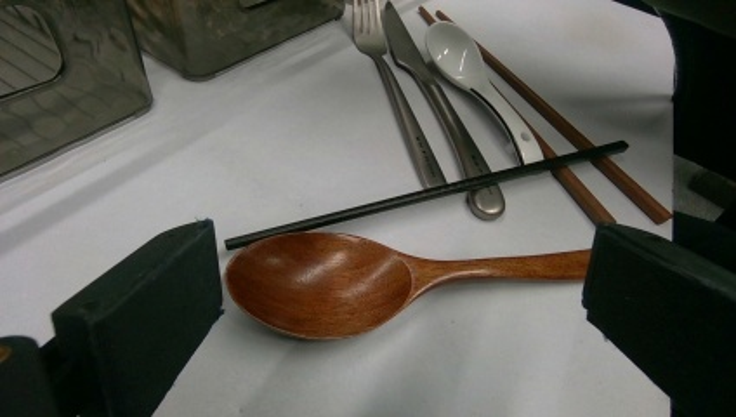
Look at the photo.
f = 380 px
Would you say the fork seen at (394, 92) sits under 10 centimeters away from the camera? No.
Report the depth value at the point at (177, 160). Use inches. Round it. 7 inches.
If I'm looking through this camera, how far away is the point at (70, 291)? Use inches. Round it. 5 inches.
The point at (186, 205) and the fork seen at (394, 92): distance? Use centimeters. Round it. 14 centimeters.
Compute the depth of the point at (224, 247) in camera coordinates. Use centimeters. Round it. 15 centimeters.
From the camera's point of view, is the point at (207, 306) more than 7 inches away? No.
